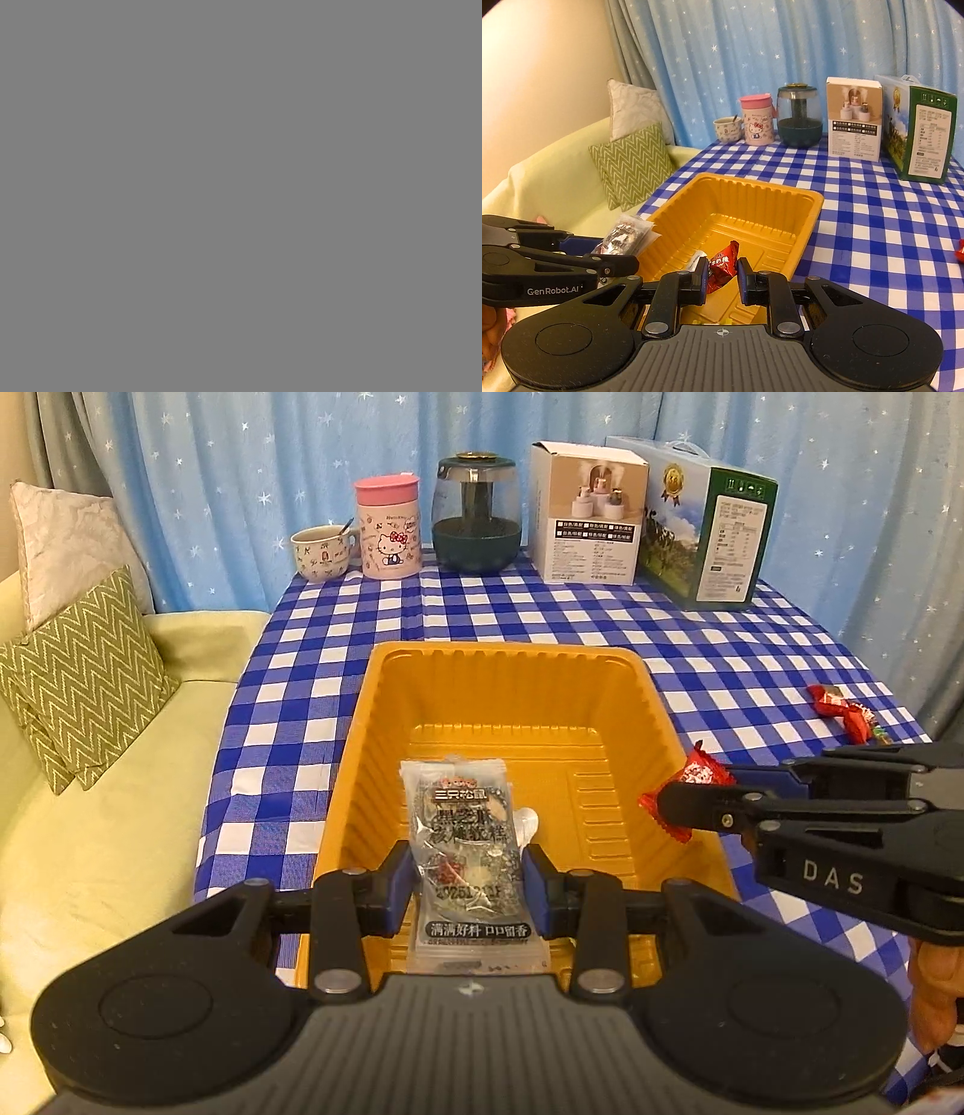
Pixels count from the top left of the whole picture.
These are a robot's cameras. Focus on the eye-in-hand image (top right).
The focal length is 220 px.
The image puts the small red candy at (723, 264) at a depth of 138 millimeters.
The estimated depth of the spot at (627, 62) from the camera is 1190 millimeters.
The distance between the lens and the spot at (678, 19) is 843 millimeters.
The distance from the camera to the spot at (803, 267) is 276 millimeters.
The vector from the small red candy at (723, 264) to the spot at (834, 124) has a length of 470 millimeters.
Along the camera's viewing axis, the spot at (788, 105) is 529 millimeters out.
